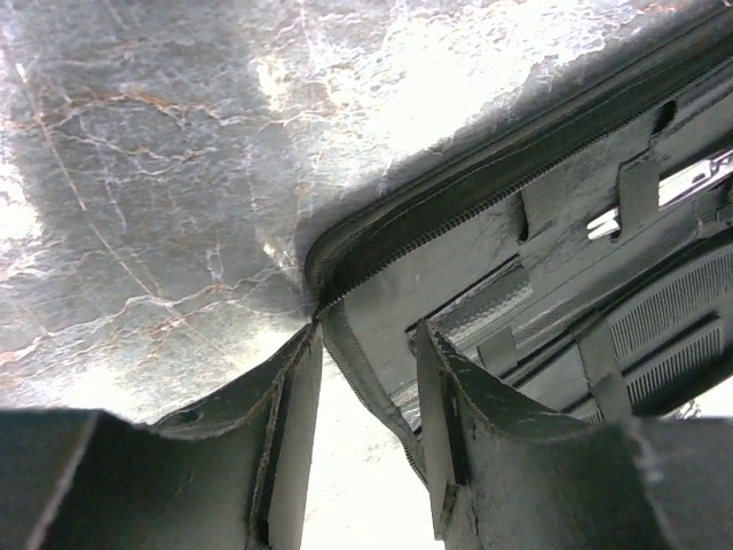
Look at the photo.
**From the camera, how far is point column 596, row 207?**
18.0 cm.

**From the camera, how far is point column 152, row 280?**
12.0 cm.

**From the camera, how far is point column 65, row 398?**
12.8 cm.

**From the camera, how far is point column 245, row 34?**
9.8 cm.

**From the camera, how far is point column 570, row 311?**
21.6 cm.

